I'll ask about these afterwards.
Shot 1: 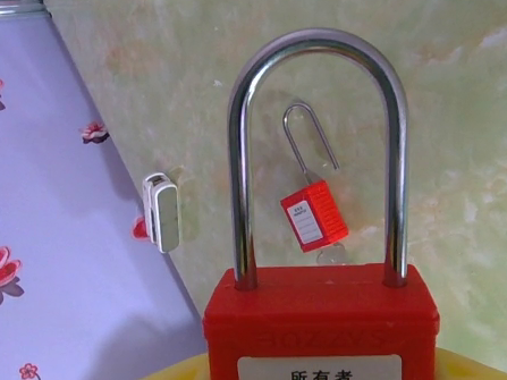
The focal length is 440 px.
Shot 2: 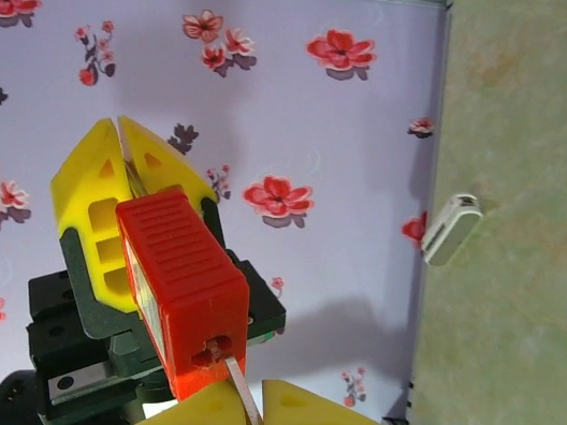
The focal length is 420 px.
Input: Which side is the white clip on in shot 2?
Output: Right.
